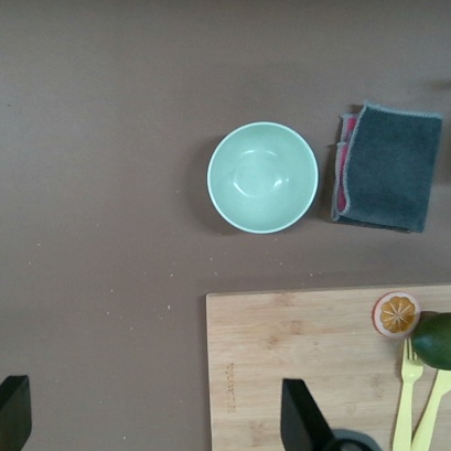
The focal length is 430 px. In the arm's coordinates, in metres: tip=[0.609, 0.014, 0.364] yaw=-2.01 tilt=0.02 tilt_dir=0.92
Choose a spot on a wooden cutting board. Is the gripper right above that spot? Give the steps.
Wooden cutting board: at (315, 336)
Spot straight below the gripper: (180, 248)
Offset right in the image: about 0.166 m
Offset up in the image: about -0.110 m
Image right, in the arm's axes = (cos(yaw), sin(yaw)) = (cos(-2.01), sin(-2.01)) = (-0.425, -0.905)
Image up, in the arm's axes = (-sin(yaw), cos(yaw)) = (0.905, -0.425)
Move = offset right * image right + offset up * image up = 0.166 * (-0.425, -0.905) + (-0.110) * (0.905, -0.425) = (-0.170, -0.103) m
New position = tip + move = (0.609, 0.014) + (-0.170, -0.103) = (0.439, -0.089) m
Distance to move = sqrt((-0.170)^2 + (-0.103)^2) = 0.199 m
Lined up (within 0.02 m)? 0.199 >= 0.02, so no
